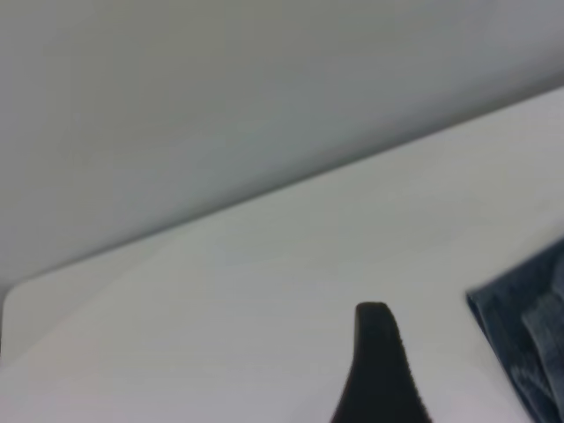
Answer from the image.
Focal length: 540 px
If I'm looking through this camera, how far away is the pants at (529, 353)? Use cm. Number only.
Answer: 47.6
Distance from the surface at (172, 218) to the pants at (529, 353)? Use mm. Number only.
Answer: 437
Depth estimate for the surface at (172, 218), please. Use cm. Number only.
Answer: 69.6
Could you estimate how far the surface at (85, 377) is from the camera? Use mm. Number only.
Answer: 598
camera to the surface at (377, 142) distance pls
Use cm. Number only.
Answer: 69.5
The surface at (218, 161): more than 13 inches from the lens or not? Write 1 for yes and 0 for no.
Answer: 1
